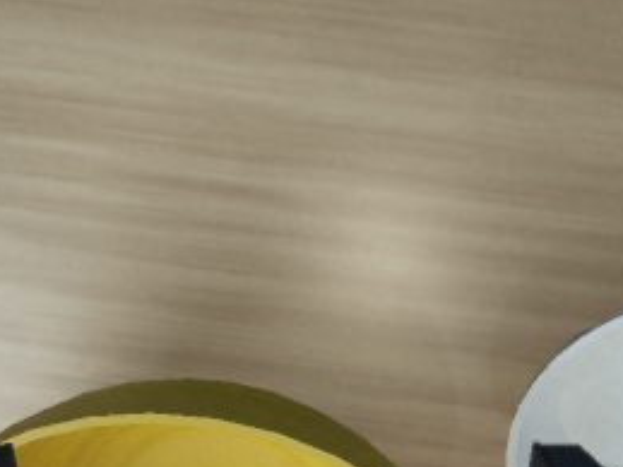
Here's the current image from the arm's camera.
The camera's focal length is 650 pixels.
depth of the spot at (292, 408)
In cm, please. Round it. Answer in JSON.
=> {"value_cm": 19}
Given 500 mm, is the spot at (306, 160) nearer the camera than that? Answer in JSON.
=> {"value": true}
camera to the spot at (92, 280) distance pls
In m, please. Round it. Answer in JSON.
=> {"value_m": 0.23}
